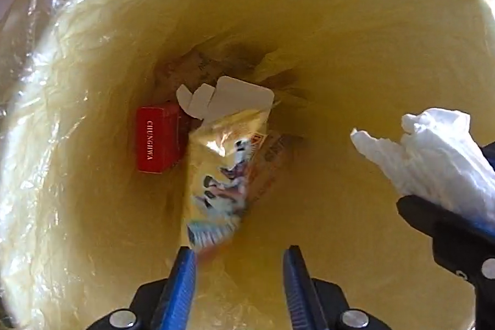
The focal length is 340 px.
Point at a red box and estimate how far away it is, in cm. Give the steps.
Position in the image: (157, 141)
Edge pixels: (158, 106), (159, 173)
Size in pixels = sqrt((159 - 158)^2 + (173 - 106)^2) = 67 px
Real size: about 5.7 cm
Depth = focal length * real size / size in pixels = 340 * 5.7 / 67 = 28.9 cm
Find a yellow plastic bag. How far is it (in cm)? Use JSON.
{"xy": [351, 31], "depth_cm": 17.0}
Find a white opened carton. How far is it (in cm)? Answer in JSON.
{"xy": [226, 99], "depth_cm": 31.3}
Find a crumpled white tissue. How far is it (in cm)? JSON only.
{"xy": [439, 159], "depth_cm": 9.7}
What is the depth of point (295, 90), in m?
0.303
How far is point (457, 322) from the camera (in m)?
0.152
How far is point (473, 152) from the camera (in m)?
0.094
